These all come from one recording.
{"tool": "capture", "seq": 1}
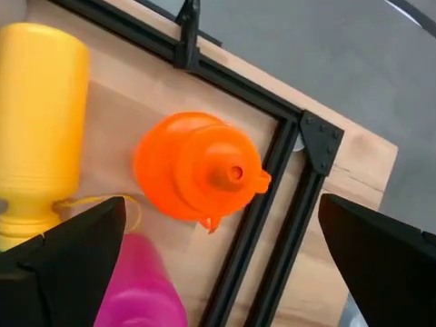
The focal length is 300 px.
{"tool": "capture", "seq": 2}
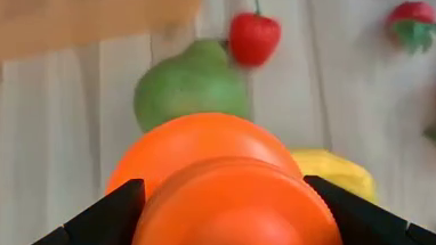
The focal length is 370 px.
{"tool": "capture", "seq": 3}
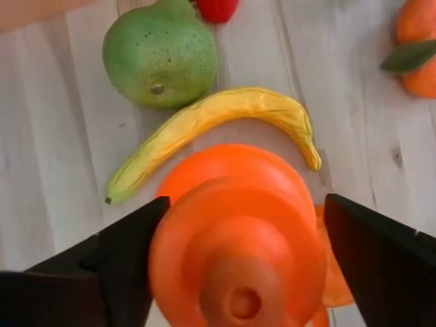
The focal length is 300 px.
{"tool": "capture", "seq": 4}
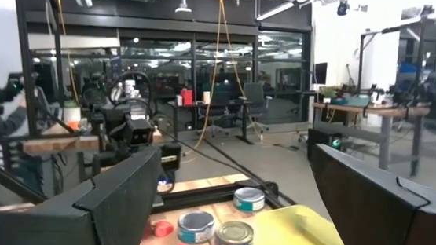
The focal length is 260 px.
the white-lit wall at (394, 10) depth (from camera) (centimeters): 499.1
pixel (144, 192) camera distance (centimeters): 8.9
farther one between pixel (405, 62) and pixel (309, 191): pixel (405, 62)
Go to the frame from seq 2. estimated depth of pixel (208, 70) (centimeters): 25.2
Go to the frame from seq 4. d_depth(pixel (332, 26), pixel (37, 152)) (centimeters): 392.3
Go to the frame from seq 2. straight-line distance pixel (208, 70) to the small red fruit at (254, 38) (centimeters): 6.3
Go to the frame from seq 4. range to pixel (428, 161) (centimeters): 369.5
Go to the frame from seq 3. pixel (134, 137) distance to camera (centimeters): 25.6
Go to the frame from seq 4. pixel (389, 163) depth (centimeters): 312.7
